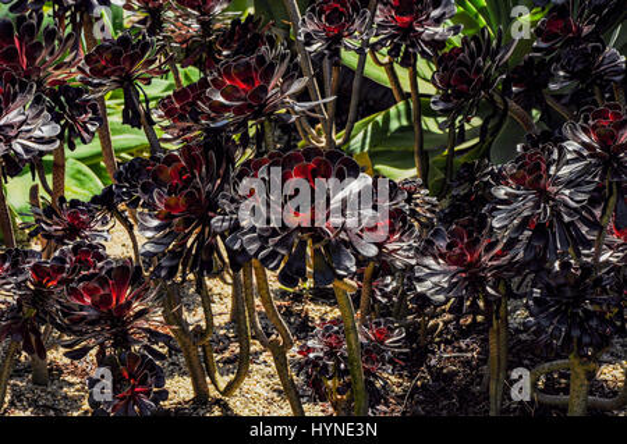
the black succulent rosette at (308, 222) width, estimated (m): 0.18
